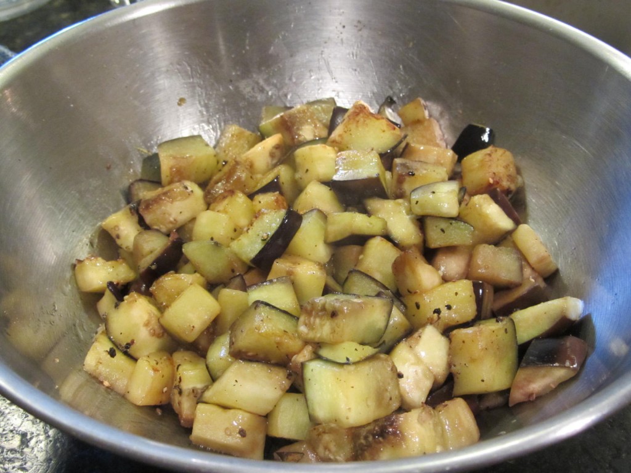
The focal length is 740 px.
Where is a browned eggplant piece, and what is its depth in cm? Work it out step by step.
Location: (547, 367)
Edge pixels: (508, 398), (582, 340)
Size in pixels = √((582 − 508)² + (398 − 340)²) = 94 px
Actual size ≈ 3.0 cm
Distance = focal length × actual size ÷ size in pixels = 740 × 3.0 ÷ 94 = 23.6 cm
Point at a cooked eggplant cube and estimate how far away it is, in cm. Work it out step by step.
Location: (350, 390)
Edge pixels: (305, 392), (398, 387)
Size in pixels = √((398 − 305)² + (392 − 387)²) = 93 px
Actual size ≈ 2.8 cm
Distance = focal length × actual size ÷ size in pixels = 740 × 2.8 ÷ 93 = 22.3 cm
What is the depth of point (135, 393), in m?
0.24
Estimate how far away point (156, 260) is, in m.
0.28
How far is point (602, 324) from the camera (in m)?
0.24
